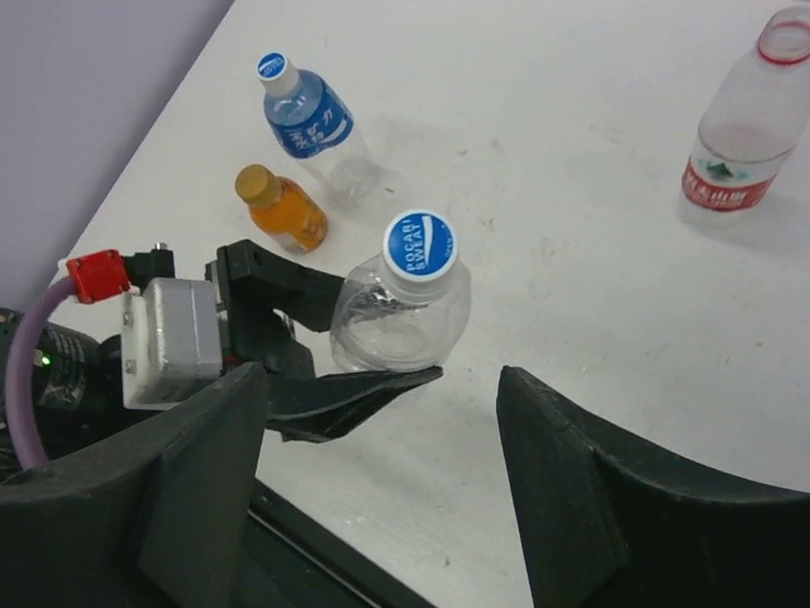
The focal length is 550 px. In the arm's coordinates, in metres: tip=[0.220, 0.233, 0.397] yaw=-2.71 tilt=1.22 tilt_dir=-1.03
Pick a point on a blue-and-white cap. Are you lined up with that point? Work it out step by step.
Blue-and-white cap: at (419, 237)
Spot straight below the gripper: (512, 456)
Gap right in the image ≈ 0.002 m
Gap up in the image ≈ 0.059 m
Image right, in the arm's axes = (cos(yaw), sin(yaw)) = (cos(-2.71), sin(-2.71)) = (-0.908, -0.418)
Image up, in the arm's axes = (-sin(yaw), cos(yaw)) = (0.418, -0.908)
Move = gap right × image right + gap up × image up = 0.002 × (-0.908, -0.418) + 0.059 × (0.418, -0.908) = (0.023, -0.054) m
New position = tip + move = (0.220, 0.233) + (0.023, -0.054) = (0.243, 0.179) m
Length of the move = √(0.023² + (-0.054)²) = 0.059 m
Lined up (within 0.02 m)? 0.059 ≥ 0.02, so no
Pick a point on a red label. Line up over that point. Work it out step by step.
Red label: at (720, 199)
Spot straight below the gripper: (512, 456)
Gap right in the image ≈ 0.193 m
Gap up in the image ≈ 0.199 m
Image right, in the arm's axes = (cos(yaw), sin(yaw)) = (cos(-2.71), sin(-2.71)) = (-0.908, -0.418)
Image up, in the arm's axes = (-sin(yaw), cos(yaw)) = (0.418, -0.908)
Move = gap right × image right + gap up × image up = 0.193 × (-0.908, -0.418) + 0.199 × (0.418, -0.908) = (-0.092, -0.261) m
New position = tip + move = (0.220, 0.233) + (-0.092, -0.261) = (0.128, -0.028) m
Length of the move = √((-0.092)² + (-0.261)²) = 0.277 m
Lined up before the move (within 0.02 m)? 0.277 ≥ 0.02, so no
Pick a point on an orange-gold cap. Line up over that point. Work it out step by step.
Orange-gold cap: at (258, 189)
Spot straight below the gripper: (512, 456)
Gap right in the image ≈ -0.217 m
Gap up in the image ≈ 0.251 m
Image right, in the arm's axes = (cos(yaw), sin(yaw)) = (cos(-2.71), sin(-2.71)) = (-0.908, -0.418)
Image up, in the arm's axes = (-sin(yaw), cos(yaw)) = (0.418, -0.908)
Move = gap right × image right + gap up × image up = -0.217 × (-0.908, -0.418) + 0.251 × (0.418, -0.908) = (0.302, -0.137) m
New position = tip + move = (0.220, 0.233) + (0.302, -0.137) = (0.522, 0.096) m
Length of the move = √(0.302² + (-0.137)²) = 0.332 m
Lined up before the move (within 0.02 m)? 0.332 ≥ 0.02, so no
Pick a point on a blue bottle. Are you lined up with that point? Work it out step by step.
Blue bottle: at (310, 119)
Spot straight below the gripper: (512, 456)
Gap right in the image ≈ -0.145 m
Gap up in the image ≈ 0.288 m
Image right, in the arm's axes = (cos(yaw), sin(yaw)) = (cos(-2.71), sin(-2.71)) = (-0.908, -0.418)
Image up, in the arm's axes = (-sin(yaw), cos(yaw)) = (0.418, -0.908)
Move = gap right × image right + gap up × image up = -0.145 × (-0.908, -0.418) + 0.288 × (0.418, -0.908) = (0.252, -0.201) m
New position = tip + move = (0.220, 0.233) + (0.252, -0.201) = (0.472, 0.032) m
Length of the move = √(0.252² + (-0.201)²) = 0.322 m
Lined up (within 0.02 m)? 0.322 ≥ 0.02, so no
